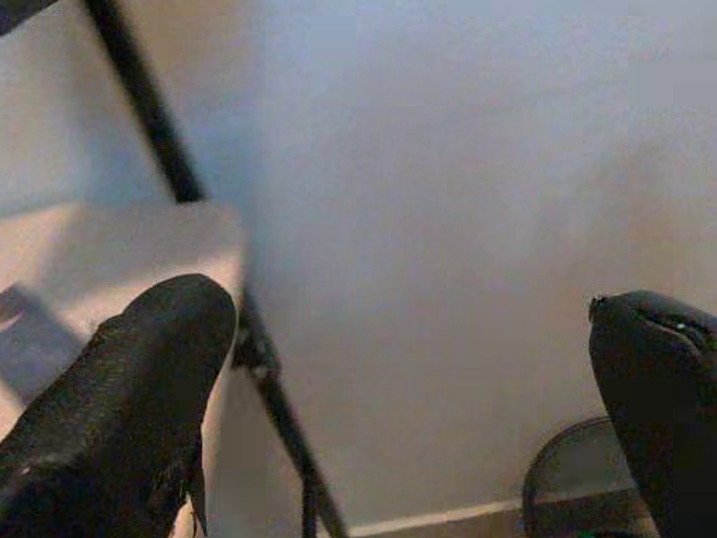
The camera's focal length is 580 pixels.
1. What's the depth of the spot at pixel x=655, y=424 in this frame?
8.0 cm
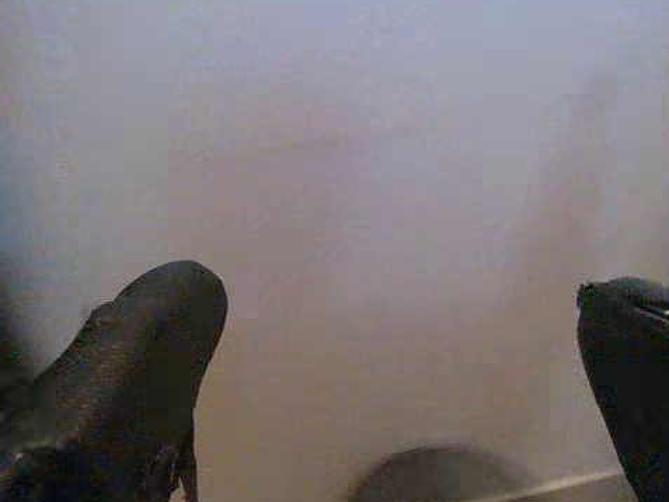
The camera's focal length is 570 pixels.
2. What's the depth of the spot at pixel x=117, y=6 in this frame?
37.2 cm
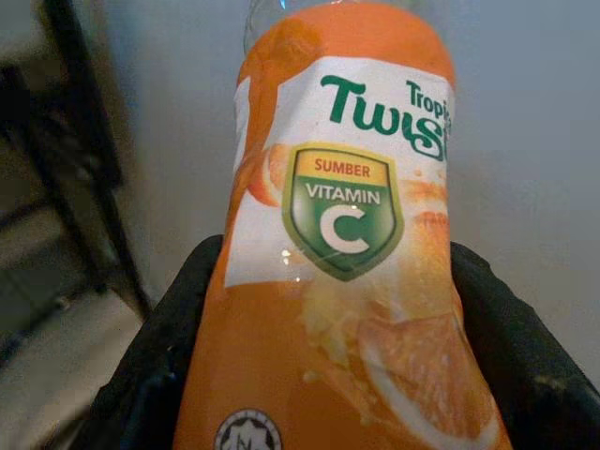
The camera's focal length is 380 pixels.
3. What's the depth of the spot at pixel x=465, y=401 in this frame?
5.9 cm
